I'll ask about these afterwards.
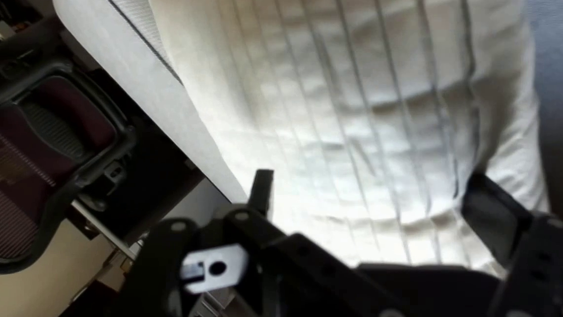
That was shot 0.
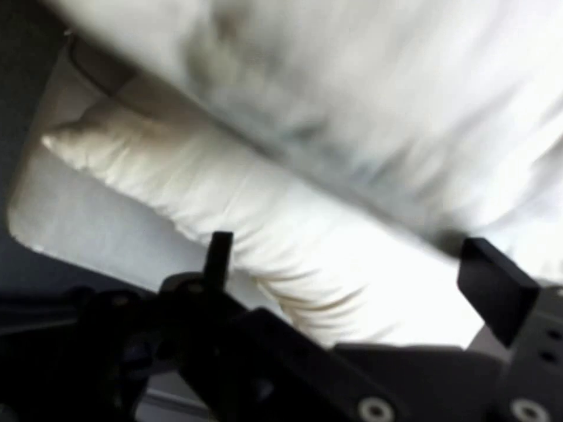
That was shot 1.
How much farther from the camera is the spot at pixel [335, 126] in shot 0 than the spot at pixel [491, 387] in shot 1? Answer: 7.4 centimeters
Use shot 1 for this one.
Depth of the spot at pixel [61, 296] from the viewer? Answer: 128.6 centimeters
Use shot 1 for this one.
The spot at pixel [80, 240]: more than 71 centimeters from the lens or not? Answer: no
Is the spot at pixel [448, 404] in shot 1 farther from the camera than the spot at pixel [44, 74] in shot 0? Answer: no
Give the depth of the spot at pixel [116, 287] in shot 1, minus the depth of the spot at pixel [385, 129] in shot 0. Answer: 113.7 centimeters
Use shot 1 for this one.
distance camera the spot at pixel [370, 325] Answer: 33.4 centimeters
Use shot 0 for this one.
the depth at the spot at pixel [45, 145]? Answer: 132.3 centimeters
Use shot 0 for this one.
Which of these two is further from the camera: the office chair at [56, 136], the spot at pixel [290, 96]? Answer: the office chair at [56, 136]
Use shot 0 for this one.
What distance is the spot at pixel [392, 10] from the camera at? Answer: 12.7 centimeters
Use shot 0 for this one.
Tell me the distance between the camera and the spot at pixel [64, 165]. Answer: 134.5 centimeters
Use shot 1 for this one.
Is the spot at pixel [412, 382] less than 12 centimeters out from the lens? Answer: yes
